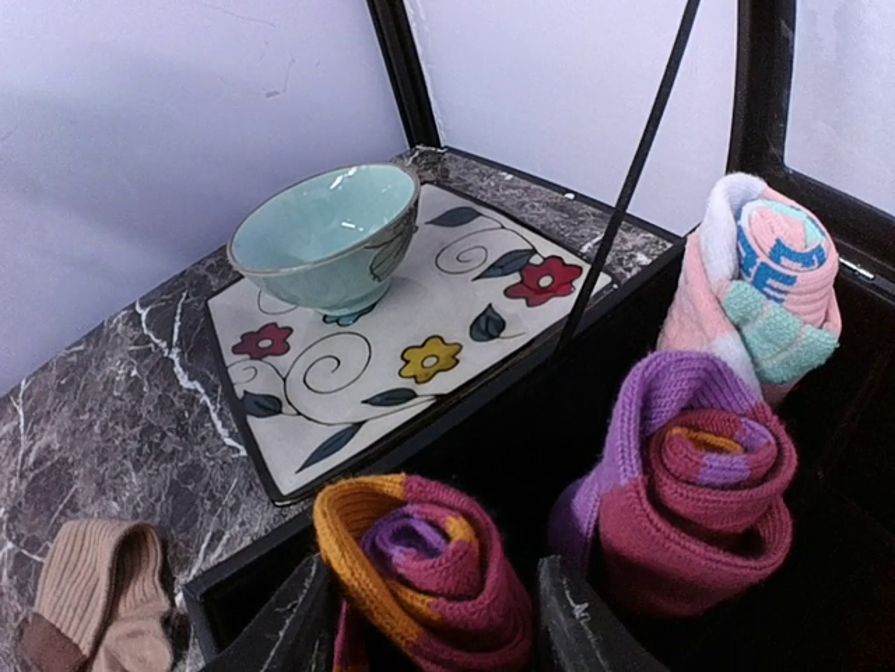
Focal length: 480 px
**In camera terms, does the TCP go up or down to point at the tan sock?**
down

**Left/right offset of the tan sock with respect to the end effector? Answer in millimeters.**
left: 164 mm

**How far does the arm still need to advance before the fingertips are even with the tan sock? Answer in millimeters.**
approx. 35 mm

